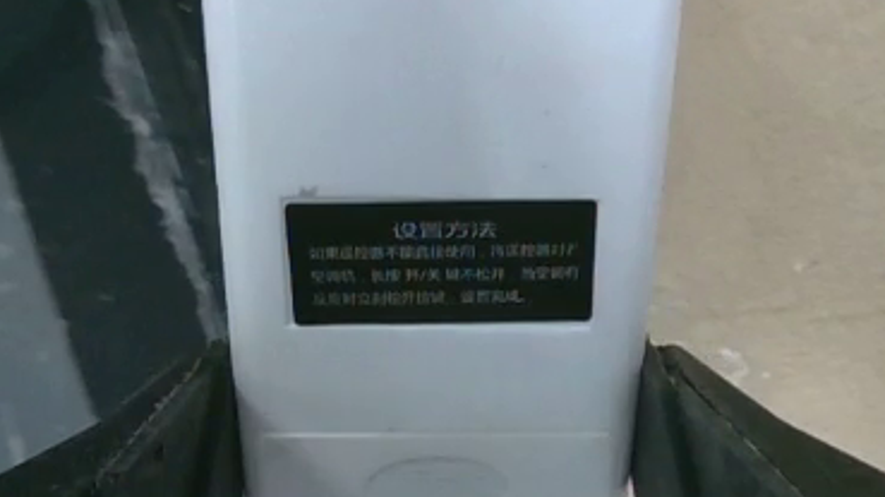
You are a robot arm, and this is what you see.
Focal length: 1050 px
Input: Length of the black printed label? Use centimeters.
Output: 4 cm.
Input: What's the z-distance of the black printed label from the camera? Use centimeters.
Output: 12 cm.
